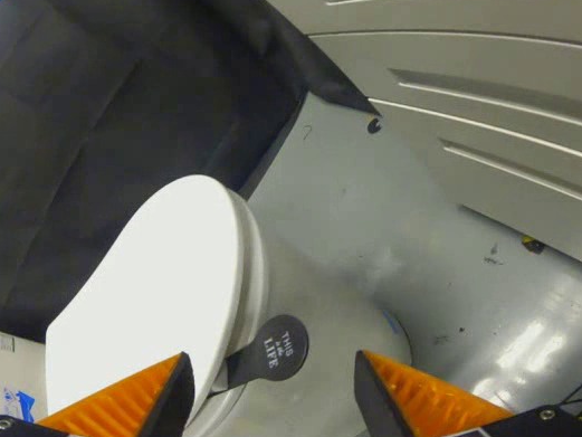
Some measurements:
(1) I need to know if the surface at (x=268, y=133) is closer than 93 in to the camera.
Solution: Yes
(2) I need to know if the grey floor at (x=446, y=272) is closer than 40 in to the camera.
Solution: Yes
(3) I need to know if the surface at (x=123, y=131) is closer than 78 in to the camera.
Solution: Yes
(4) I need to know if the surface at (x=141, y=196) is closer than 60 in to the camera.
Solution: Yes
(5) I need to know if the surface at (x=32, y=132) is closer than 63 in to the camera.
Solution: Yes
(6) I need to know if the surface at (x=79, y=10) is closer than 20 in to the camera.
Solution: No
